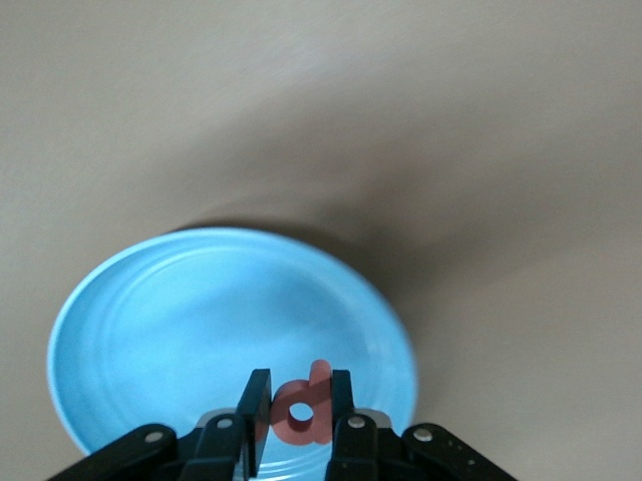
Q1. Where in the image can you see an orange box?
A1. I can't answer that: there isn't an orange box in the photo.

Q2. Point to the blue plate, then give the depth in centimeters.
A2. <150, 331>, 21.3 cm

